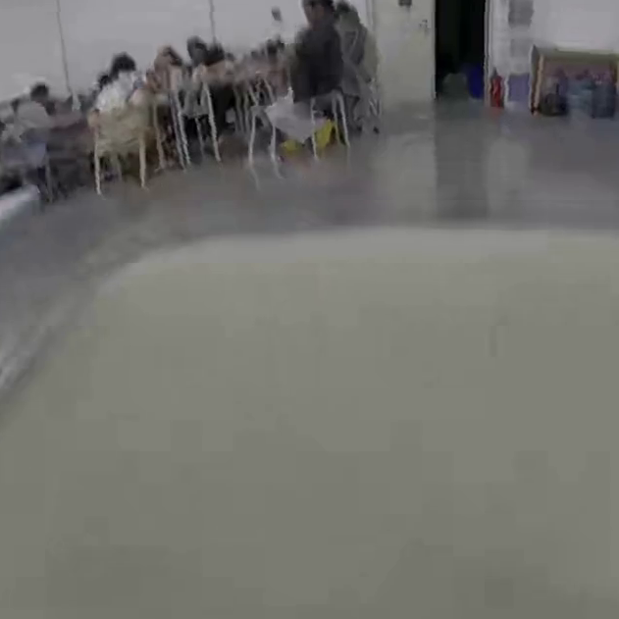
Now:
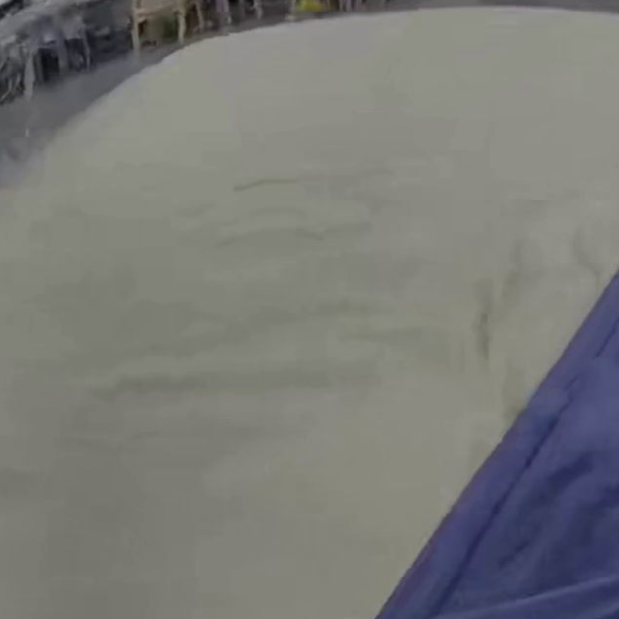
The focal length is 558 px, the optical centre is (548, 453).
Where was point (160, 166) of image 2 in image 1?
[133, 527]
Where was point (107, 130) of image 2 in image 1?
[66, 416]
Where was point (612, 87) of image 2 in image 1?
[586, 409]
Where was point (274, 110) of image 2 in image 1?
[240, 444]
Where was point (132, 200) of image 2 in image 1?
[116, 587]
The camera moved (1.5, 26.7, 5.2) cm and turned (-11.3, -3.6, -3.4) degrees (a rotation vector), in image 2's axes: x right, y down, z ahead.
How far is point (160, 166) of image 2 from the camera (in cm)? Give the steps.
Same point in image 1: (133, 527)
Lens distortion: too large to triangulate
Depth by eye ≈ 45.9 cm
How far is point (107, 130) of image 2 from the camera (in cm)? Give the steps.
Same point in image 1: (66, 416)
Lens distortion: too large to triangulate
Depth by eye ≈ 56.7 cm
